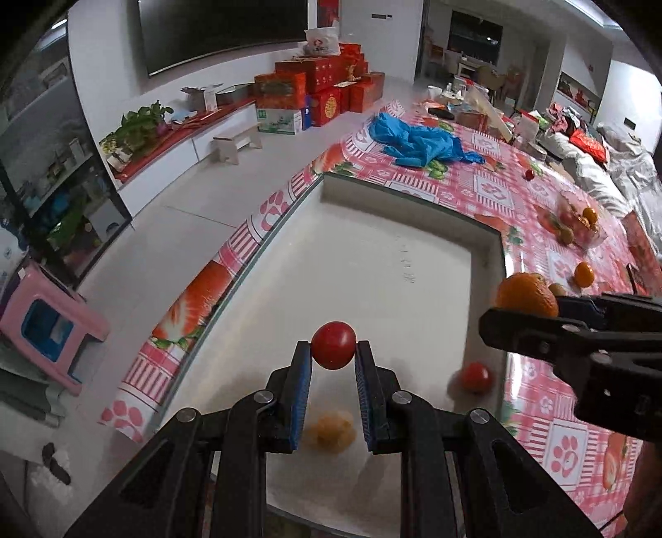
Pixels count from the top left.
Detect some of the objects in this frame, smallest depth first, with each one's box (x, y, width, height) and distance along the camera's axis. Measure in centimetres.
- white rectangular tray: [163, 175, 343, 362]; 22.7 cm
- blue plastic bag: [369, 112, 116, 56]; 36.4 cm
- white step stool: [213, 122, 49, 43]; 131.7 cm
- red gift box: [254, 72, 52, 37]; 134.6 cm
- red gift box: [275, 57, 61, 37]; 143.3 cm
- red gift box: [311, 87, 30, 40]; 162.2 cm
- red gift box: [335, 82, 21, 32]; 172.7 cm
- red gift box: [349, 81, 28, 32]; 180.8 cm

